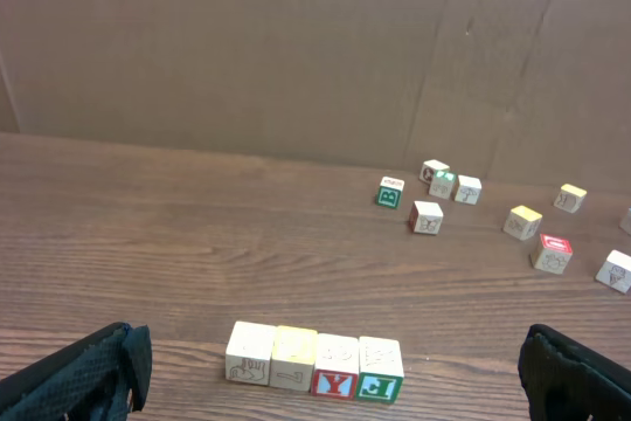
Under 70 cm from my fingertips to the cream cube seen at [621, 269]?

Yes

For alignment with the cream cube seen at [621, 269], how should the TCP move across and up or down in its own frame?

32.3 cm to the right / 16.2 cm down

